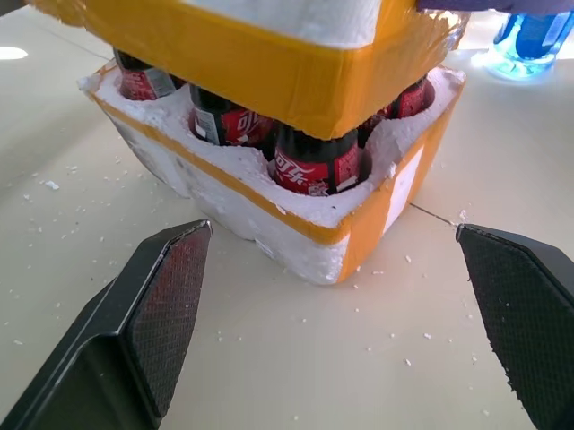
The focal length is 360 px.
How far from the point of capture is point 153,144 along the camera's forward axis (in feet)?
0.868

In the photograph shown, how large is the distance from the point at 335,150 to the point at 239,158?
0.064 meters

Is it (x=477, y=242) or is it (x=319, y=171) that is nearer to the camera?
(x=477, y=242)

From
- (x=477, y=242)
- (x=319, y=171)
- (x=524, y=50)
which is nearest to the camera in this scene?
(x=477, y=242)

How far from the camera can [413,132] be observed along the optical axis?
0.214 m

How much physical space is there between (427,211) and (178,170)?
0.207 metres

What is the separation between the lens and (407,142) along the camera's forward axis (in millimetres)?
209

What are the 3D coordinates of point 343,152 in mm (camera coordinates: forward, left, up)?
(189, -32, 33)

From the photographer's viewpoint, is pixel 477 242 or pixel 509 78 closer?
pixel 477 242

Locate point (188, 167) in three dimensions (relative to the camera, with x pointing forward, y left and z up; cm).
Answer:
(24.8, 6.6, 3.4)

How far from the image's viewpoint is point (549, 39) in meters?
0.379

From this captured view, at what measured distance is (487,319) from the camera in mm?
86

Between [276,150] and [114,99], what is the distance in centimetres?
15.1

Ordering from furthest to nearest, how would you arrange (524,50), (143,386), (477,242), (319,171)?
(524,50), (319,171), (477,242), (143,386)

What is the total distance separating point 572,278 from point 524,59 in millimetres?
450

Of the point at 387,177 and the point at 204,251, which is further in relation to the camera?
the point at 387,177

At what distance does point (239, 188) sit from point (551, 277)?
17.0cm

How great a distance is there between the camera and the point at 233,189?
22.2 centimetres

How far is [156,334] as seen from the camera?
66mm

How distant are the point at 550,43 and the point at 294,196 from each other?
1.260ft

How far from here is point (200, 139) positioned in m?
0.242

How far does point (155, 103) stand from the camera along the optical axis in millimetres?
259

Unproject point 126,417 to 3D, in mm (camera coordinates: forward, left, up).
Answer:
(61, 27, -35)
